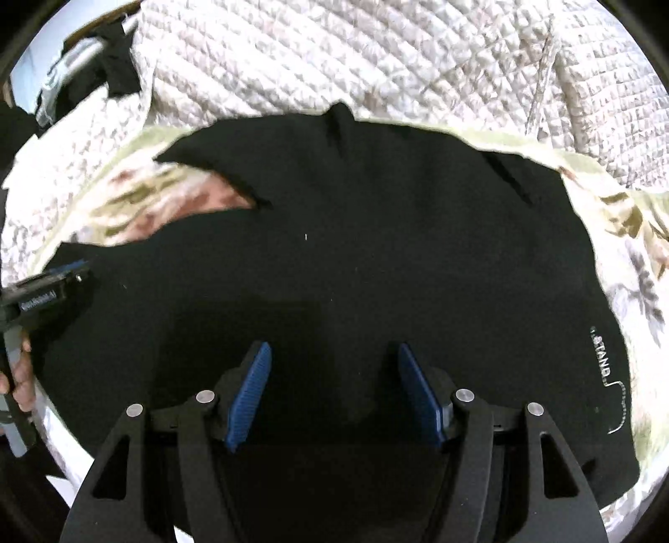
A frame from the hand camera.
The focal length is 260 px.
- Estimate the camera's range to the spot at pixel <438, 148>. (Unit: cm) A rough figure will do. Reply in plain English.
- The spot at pixel <438, 148> has a depth from the camera of 24 cm.
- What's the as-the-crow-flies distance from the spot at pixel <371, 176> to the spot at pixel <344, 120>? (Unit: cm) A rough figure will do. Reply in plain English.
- A string stretched from the spot at pixel <371, 176> to the spot at pixel <344, 120> would measure 10 cm.
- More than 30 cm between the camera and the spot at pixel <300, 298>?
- no
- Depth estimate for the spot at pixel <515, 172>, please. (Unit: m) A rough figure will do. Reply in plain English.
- Measured from the camera, the spot at pixel <515, 172> is 0.21 m away.
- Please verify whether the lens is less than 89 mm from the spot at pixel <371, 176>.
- no
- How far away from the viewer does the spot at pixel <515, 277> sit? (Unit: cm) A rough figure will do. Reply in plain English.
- The distance between the lens and the spot at pixel <515, 277> is 14 cm.
